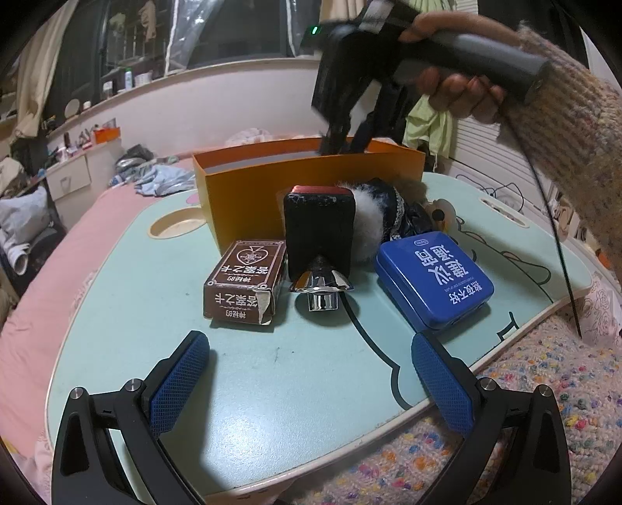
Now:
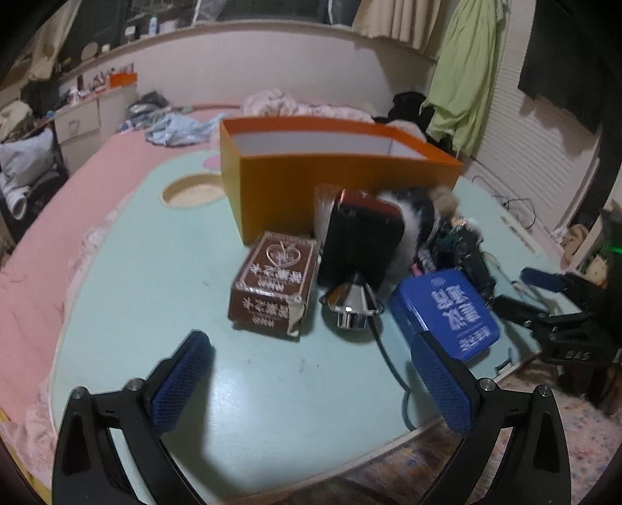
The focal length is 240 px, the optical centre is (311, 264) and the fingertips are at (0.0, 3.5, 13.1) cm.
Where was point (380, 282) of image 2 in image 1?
[349, 265]
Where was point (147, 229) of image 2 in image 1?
[136, 258]
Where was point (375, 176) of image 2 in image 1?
[334, 176]
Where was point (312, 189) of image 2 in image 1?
[275, 196]
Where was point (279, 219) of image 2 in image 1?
[253, 232]
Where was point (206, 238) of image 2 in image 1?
[188, 258]
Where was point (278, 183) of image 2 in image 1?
[243, 195]
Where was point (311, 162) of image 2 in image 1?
[269, 171]
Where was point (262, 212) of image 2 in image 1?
[235, 226]
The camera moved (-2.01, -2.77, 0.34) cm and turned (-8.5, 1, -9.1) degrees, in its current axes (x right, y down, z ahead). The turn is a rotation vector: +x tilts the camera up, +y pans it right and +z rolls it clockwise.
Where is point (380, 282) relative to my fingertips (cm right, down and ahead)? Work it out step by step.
In image 1: (349, 265)
Lens distortion: small
Corrected for the turn = (349, 265) rotated by (8.5, -1, 9.1) degrees = (347, 235)
Disparity in y = 235 − 282 = -47 px
Pixels from centre = 235 − 264 = -29 px
Depth = (focal length × move down − pixels from centre × move ahead) / disparity = (240 × (-2.77) − (-29) × 0.34) / (-47) = (-664.8 − (-9.86)) / (-47) = -654.94 / (-47) = 13.9 cm
Right of the camera = (x − centre x) × depth / focal length = (380 − 311) × 13.9 / 240 = 4.0 cm
Down from the camera = (y − centre y) × depth / focal length = (282 − 264) × 13.9 / 240 = 1.0 cm
Offset = (right, down, depth) − fingertips = (4.0, 1.0, 13.9) − (0.0, 3.5, 13.1) = (4.0, -2.5, 0.8) cm
Between the fingers? no
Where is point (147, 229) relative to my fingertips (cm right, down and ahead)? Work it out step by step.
In image 1: (136, 258)
Lens distortion: noticeable, but triangulation still works here
Corrected for the turn = (136, 258) rotated by (8.5, -1, 9.1) degrees = (131, 193)
Disparity in y = 193 − 229 = -36 px
Pixels from centre = 193 − 264 = -71 px
Depth = (focal length × move down − pixels from centre × move ahead) / disparity = (240 × (-2.77) − (-71) × 0.34) / (-36) = (-664.8 − (-24.14)) / (-36) = -640.66 / (-36) = 17.8 cm
Right of the camera ≈ -14.8 cm
Down from the camera ≈ -3.1 cm
Offset = (right, down, depth) − fingertips = (-14.8, -3.1, 17.8) − (0.0, 3.5, 13.1) = (-14.8, -6.6, 4.7) cm
Between the fingers? no
